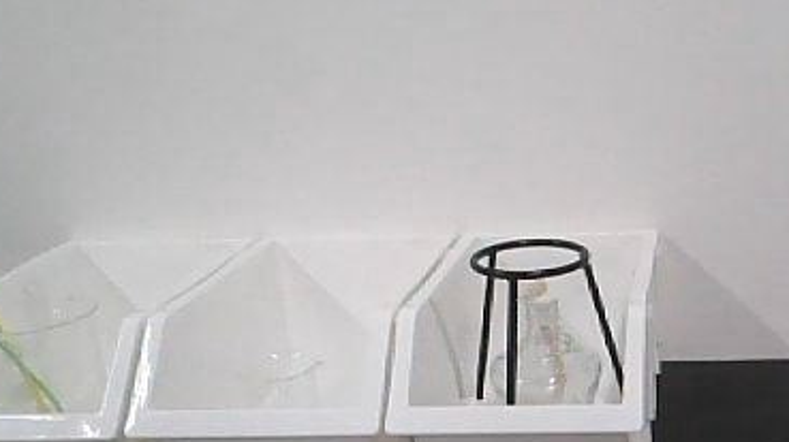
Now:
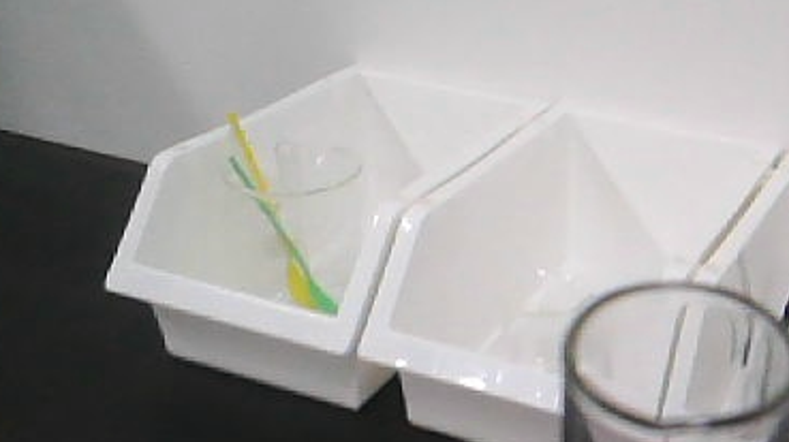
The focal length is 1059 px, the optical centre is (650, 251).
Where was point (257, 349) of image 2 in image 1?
out of view
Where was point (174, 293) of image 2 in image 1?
out of view
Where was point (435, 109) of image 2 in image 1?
[152, 261]
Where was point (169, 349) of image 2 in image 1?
out of view
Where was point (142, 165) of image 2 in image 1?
out of view
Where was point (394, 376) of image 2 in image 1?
out of view
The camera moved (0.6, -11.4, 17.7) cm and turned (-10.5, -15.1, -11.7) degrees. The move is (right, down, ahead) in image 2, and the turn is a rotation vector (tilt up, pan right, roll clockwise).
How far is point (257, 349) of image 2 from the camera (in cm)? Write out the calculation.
Match in image 1: out of view, so can't triangulate
Estimated depth ≈ 58.4 cm
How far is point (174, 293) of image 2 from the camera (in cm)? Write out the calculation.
Match in image 1: out of view, so can't triangulate
Estimated depth ≈ 56.8 cm
